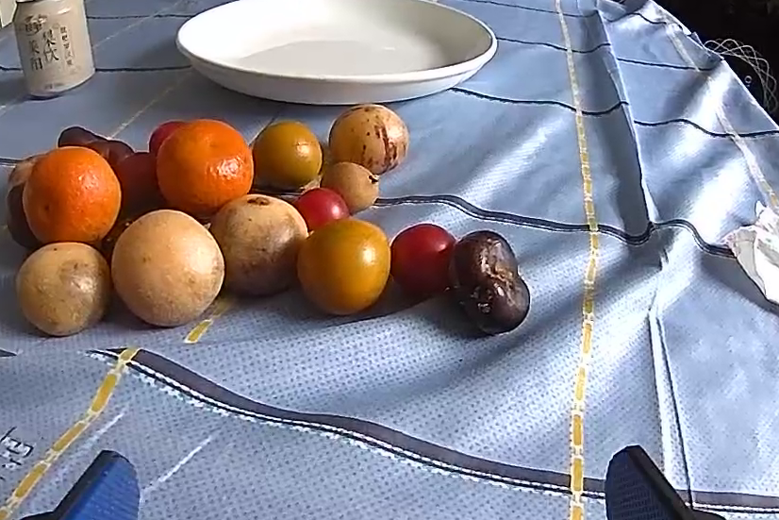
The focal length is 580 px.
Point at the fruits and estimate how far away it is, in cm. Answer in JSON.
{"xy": [222, 214], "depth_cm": 23.7}
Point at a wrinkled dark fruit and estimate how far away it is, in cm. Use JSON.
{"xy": [490, 282], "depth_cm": 21.7}
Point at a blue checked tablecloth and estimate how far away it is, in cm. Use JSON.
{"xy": [561, 403], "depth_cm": 20.2}
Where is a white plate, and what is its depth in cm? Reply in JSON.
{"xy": [337, 44], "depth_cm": 49.4}
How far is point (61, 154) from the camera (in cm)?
22.6
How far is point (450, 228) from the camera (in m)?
0.289
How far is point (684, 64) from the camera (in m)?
0.523
